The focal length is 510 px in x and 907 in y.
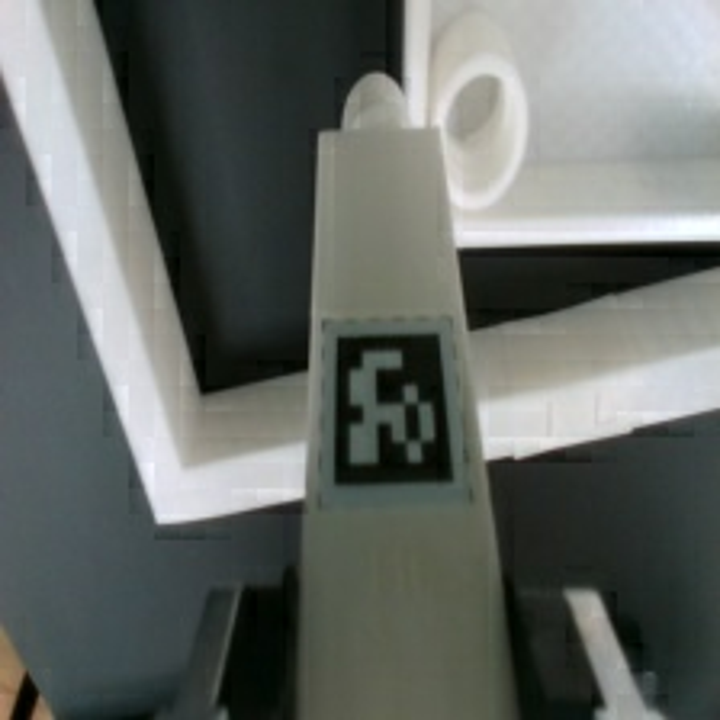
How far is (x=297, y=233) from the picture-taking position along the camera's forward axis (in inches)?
8.99

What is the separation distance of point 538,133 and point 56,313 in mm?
224

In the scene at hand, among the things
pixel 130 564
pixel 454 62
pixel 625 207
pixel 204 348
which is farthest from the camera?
pixel 130 564

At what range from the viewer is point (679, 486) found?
0.927ft

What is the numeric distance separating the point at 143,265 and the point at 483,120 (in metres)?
0.145

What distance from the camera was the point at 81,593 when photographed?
1.040 ft

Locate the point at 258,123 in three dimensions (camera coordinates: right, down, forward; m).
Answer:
(-0.044, -0.054, 0.210)

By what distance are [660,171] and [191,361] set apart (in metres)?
0.218

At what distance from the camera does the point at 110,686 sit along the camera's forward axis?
0.352m

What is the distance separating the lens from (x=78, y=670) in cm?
34.6

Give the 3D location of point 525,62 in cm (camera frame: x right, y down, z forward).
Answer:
(6.2, -6.4, 19.8)

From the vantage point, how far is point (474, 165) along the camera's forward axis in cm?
19.3

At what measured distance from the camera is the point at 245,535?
0.981ft

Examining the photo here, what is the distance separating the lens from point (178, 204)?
0.223 metres

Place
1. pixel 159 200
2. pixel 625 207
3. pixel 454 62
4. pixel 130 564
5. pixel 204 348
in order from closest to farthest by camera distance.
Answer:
pixel 454 62 → pixel 625 207 → pixel 159 200 → pixel 204 348 → pixel 130 564

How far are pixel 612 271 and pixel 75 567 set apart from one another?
1.025 ft

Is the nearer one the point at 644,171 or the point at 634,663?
the point at 644,171

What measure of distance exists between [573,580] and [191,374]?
0.762 feet

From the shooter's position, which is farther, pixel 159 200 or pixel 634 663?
pixel 634 663

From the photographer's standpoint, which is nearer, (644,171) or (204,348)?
(644,171)

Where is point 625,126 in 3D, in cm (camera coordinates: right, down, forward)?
(10.5, -5.2, 20.6)

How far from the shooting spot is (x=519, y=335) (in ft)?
0.786

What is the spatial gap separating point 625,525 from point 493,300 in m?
0.125
